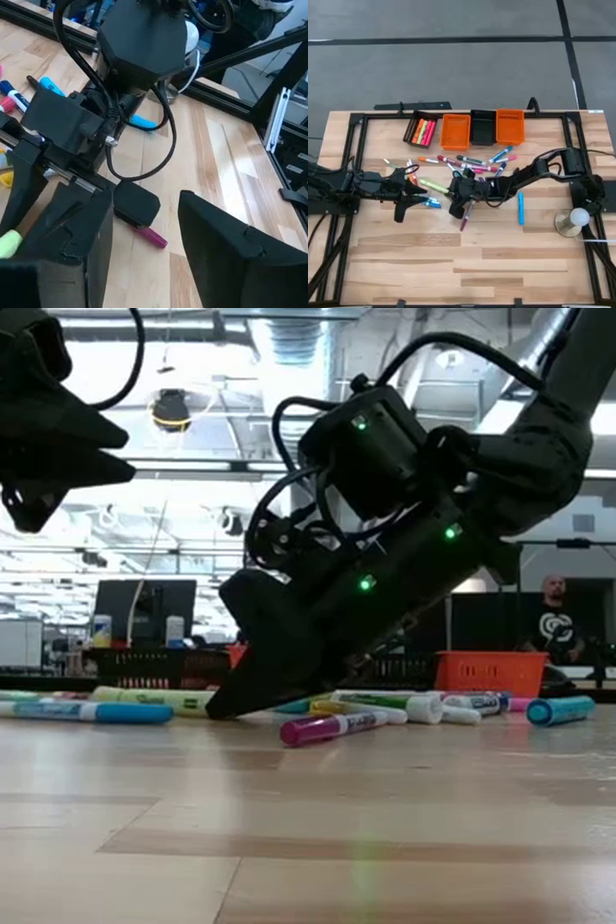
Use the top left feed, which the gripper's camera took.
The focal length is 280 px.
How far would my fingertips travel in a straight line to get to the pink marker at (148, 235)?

20.0 cm

